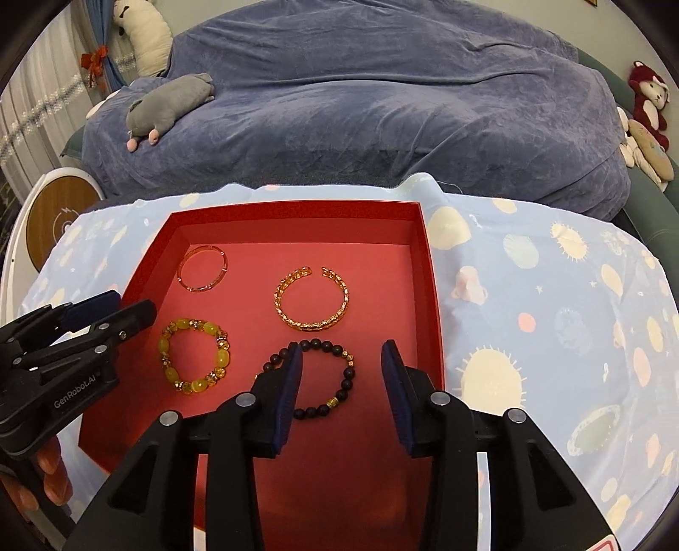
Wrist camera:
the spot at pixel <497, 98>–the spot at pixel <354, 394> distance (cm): 104.6
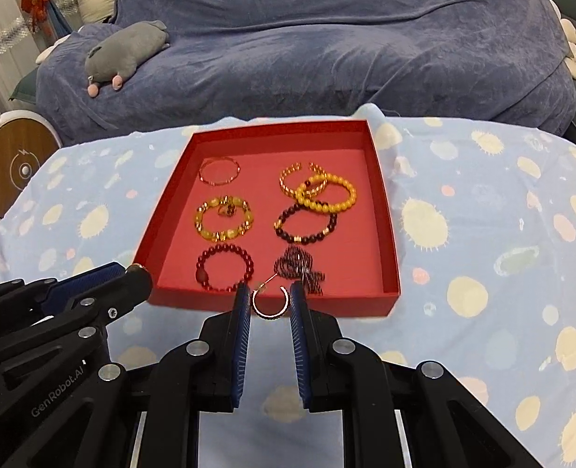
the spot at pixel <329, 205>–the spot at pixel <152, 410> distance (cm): 29.3
